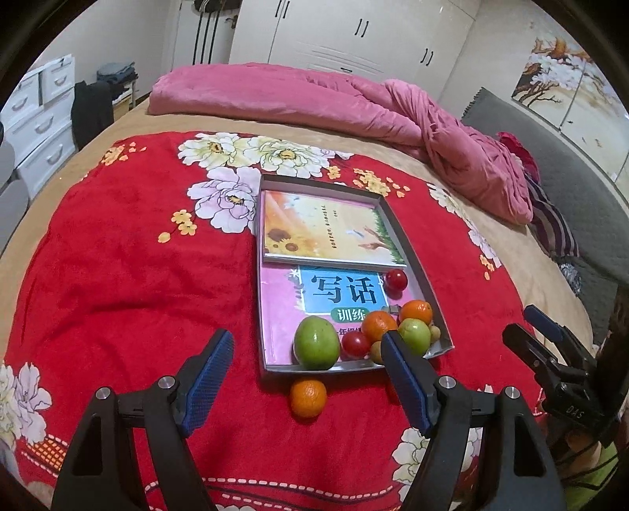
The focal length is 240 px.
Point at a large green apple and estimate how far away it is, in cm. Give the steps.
Location: (315, 344)
Edge pixels: (316, 316), (316, 370)
Apparent size = 370 - 316 = 54 px
Real size ≈ 5.0 cm
Distance = focal length * real size / apparent size = 240 * 5.0 / 54 = 22.2 cm
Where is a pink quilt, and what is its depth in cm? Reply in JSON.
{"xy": [306, 94], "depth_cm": 61.4}
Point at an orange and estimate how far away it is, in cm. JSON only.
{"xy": [309, 396], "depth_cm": 18.9}
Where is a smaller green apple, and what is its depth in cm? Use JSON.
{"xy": [413, 330], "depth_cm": 23.7}
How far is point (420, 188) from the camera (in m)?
0.533
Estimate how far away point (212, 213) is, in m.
0.311
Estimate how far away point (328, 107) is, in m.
0.621
